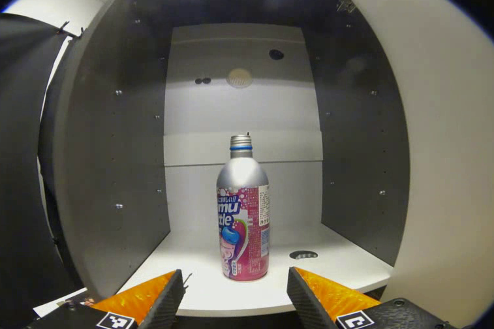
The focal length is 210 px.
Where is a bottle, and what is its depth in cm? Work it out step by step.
Position in the image: (243, 186)
Edges: (217, 207), (268, 206)
Span in the image = sqrt((268 - 217)^2 + (207 - 206)^2) = 51 px
True span: about 5.6 cm
Depth = focal length * true span / span in the image = 210 * 5.6 / 51 = 23.1 cm
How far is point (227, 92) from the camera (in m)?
0.427
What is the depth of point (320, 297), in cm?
9.7
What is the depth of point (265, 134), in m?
0.432
